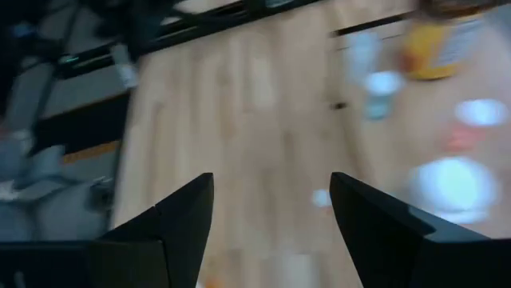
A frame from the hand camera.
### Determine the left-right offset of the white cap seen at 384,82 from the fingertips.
Right: 4.9 inches.

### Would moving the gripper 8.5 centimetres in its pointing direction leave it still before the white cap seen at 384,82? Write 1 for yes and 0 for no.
1

